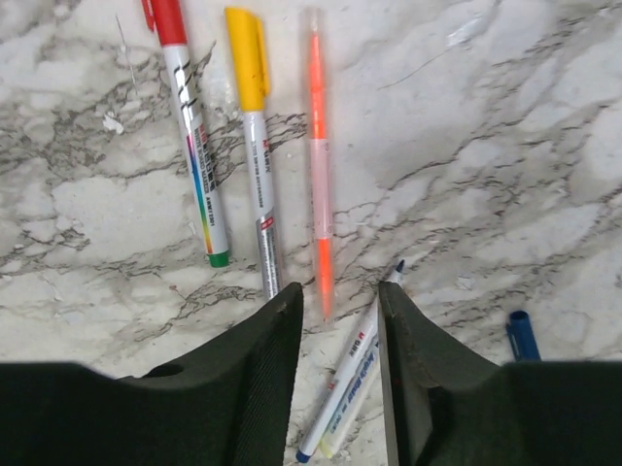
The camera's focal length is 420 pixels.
A person stands across from the camera looking straight at it. To that person, is the dark blue cap located at column 519, row 327 on the right or left side of the orange pen located at column 319, row 145?
Answer: left
The gripper is over the orange pen located at column 319, row 145 and must go to the dark blue cap located at column 519, row 327. Which way across the image should it move, right or left?
Answer: right
